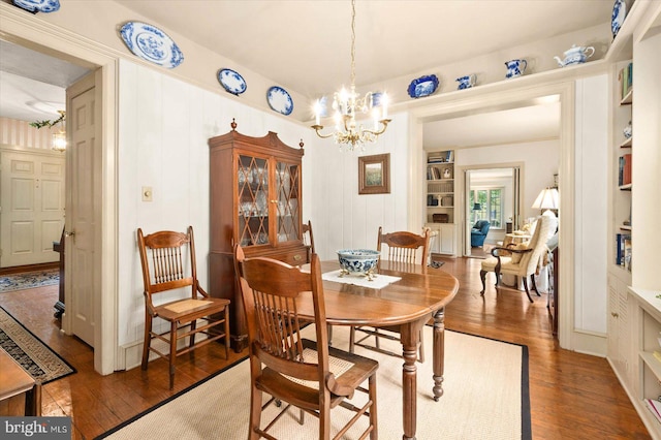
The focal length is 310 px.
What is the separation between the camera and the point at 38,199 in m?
5.66

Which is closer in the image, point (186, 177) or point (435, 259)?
point (186, 177)

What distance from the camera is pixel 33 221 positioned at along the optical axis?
5.61 metres

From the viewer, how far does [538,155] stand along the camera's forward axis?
6.47m

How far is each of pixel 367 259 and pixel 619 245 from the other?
190 centimetres

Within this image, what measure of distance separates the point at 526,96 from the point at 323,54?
6.21ft

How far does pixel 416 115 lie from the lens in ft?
10.8

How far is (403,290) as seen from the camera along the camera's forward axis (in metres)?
1.62

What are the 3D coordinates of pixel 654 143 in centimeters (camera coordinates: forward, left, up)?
(180, -189, 45)

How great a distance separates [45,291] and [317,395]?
4.90 meters

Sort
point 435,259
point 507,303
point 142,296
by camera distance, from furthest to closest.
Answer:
point 435,259 → point 507,303 → point 142,296

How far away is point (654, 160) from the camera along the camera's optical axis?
1.80 m

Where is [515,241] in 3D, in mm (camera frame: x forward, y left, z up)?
(5273, -3176, -363)

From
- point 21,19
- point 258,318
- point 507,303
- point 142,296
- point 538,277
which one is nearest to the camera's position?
point 258,318

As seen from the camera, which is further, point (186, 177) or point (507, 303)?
point (507, 303)

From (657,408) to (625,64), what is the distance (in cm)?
227

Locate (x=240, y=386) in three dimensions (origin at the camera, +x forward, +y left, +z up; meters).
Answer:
(2.02, 0.59, -1.10)

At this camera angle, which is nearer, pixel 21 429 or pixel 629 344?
pixel 21 429

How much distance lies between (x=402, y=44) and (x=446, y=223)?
17.7 feet

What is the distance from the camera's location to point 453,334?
287 cm

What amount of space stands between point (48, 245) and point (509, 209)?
12933 millimetres

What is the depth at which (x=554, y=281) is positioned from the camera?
116 inches

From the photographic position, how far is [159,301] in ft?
8.07
